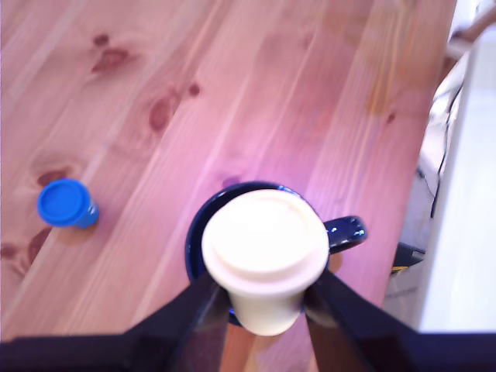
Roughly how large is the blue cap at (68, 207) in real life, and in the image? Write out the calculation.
Actual span: about 3.5 cm
Endpoints: (47, 186), (80, 219)
Span in pixels = sqrt((80 - 47)^2 + (219 - 186)^2) = 47 px
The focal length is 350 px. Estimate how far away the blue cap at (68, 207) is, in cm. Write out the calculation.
Depth = focal length * actual span / span in pixels = 350 * 3.5 / 47 = 26.1 cm
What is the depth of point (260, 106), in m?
0.33
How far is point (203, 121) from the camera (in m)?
0.33
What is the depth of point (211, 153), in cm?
31.8
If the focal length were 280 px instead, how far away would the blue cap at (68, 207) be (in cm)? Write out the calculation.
Depth = focal length * actual span / span in pixels = 280 * 3.5 / 47 = 20.9 cm
